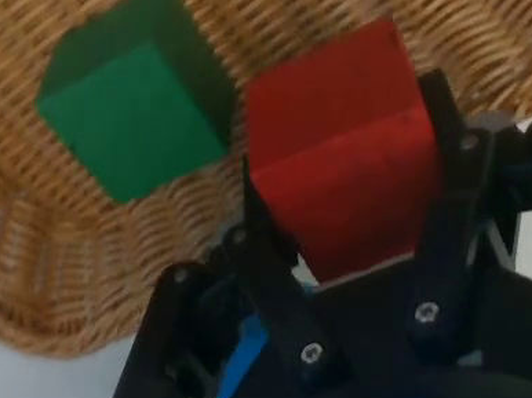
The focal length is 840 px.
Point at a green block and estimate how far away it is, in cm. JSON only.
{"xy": [135, 91], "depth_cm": 28.0}
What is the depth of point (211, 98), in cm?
30.2
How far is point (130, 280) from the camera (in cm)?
35.1
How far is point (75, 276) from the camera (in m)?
0.367
